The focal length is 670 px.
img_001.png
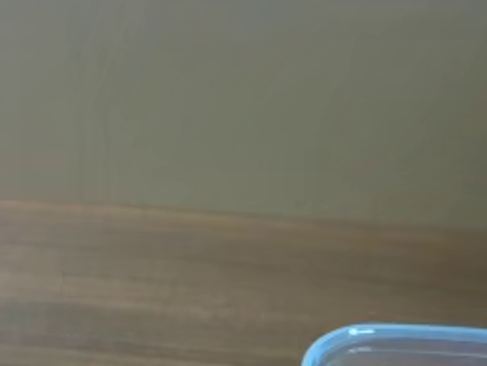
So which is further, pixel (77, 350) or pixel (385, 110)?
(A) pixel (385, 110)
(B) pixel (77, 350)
A
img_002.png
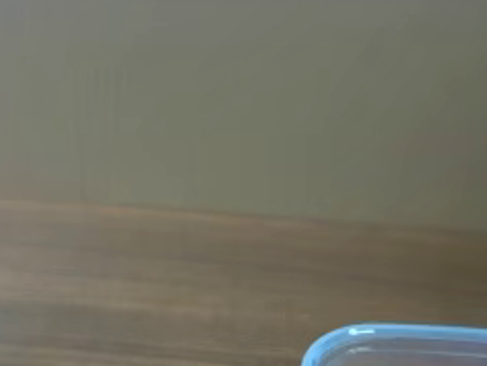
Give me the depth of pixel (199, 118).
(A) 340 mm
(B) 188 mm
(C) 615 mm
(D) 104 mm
C
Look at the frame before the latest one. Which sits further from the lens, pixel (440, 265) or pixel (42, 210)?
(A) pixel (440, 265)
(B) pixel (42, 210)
B
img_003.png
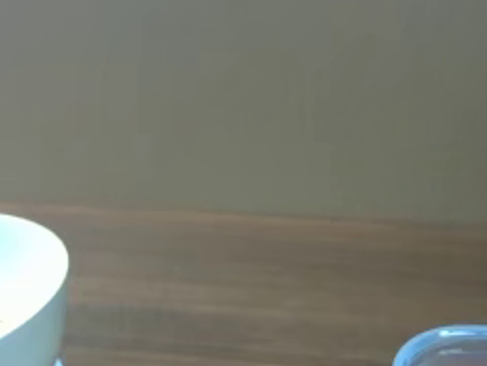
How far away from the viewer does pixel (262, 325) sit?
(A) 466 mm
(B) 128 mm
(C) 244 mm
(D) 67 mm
A
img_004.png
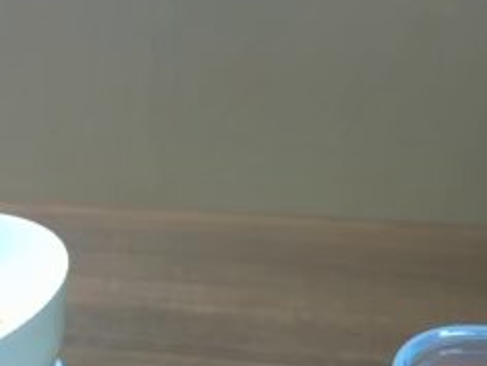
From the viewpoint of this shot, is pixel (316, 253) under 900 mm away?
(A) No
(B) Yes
B
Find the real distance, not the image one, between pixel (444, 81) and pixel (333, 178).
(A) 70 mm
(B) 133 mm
B
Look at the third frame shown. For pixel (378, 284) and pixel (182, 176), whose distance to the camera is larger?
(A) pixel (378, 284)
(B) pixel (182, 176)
B
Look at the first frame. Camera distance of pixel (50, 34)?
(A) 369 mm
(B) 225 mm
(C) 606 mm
C
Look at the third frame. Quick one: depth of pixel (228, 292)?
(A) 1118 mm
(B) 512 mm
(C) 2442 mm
B
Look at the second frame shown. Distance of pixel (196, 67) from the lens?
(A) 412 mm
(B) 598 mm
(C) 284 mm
B
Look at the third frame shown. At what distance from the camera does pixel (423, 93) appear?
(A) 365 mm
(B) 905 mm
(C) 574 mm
C
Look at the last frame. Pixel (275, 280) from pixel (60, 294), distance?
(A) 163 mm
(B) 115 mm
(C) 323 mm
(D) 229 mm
D
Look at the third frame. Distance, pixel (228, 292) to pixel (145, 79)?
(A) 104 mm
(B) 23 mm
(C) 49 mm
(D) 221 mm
D
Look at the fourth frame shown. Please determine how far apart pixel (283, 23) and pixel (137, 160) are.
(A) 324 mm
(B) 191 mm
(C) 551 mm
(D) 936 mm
B
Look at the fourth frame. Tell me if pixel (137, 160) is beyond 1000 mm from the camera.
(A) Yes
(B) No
B
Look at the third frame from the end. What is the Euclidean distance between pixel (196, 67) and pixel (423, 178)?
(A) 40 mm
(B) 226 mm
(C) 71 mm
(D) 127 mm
B
